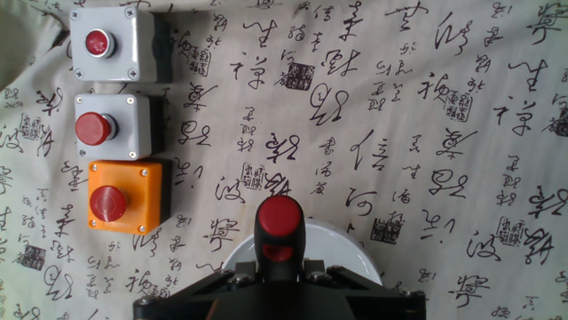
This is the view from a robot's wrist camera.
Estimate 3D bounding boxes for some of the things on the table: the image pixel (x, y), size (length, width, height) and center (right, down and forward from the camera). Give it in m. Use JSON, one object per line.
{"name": "grey push button box", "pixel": [119, 44], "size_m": [0.077, 0.073, 0.089], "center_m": [-0.175, -0.122, 0.442]}
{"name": "orange push button box", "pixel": [130, 197], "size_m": [0.083, 0.078, 0.077], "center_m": [-0.181, 0.040, 0.473]}

